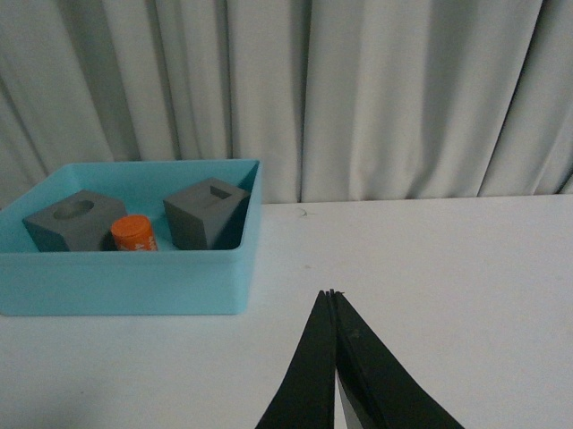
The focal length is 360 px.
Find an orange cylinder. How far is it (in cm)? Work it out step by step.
Pixel: (132, 231)
Edges: (112, 232), (152, 232)
Size in pixels = 152 − 112 = 40 px
Physical size ≈ 4.6 cm
Distance = focal length × physical size / size in pixels = 360 × 4.6 / 40 = 41.4 cm
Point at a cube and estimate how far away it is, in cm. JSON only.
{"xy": [74, 223], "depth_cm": 44.8}
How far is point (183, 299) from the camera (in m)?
0.407
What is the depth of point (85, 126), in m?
0.552
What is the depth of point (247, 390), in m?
0.345
